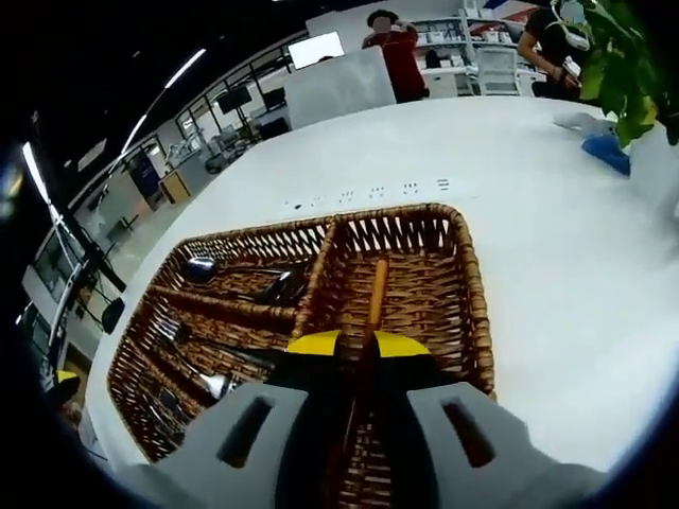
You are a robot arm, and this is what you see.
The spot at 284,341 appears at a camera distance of 15.7 cm.
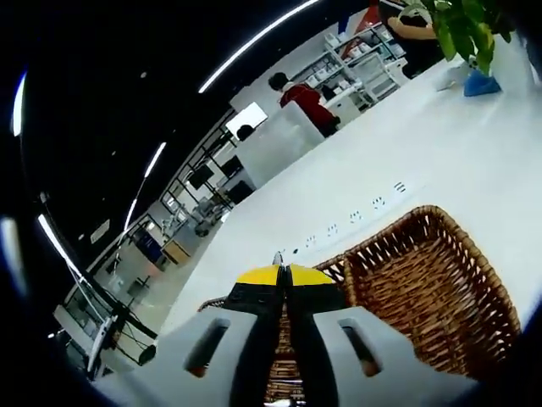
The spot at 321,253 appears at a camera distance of 25.9 cm.
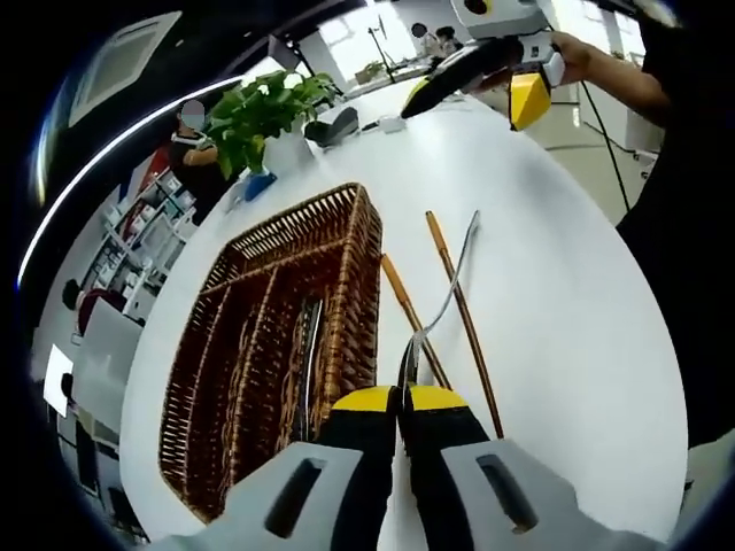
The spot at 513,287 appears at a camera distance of 16.7 cm.
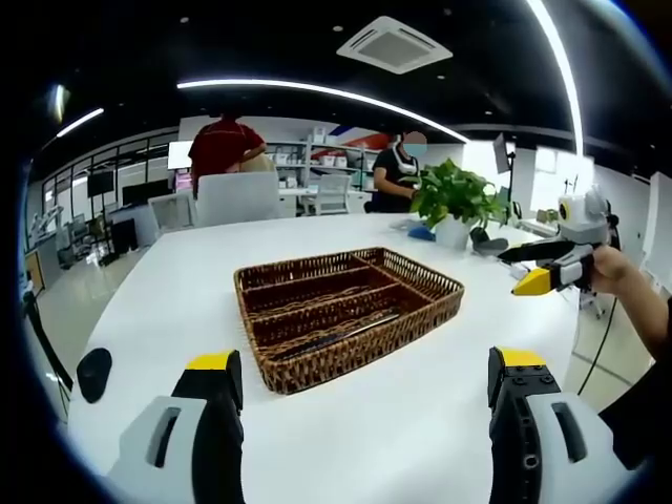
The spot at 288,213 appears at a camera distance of 276.8 cm.
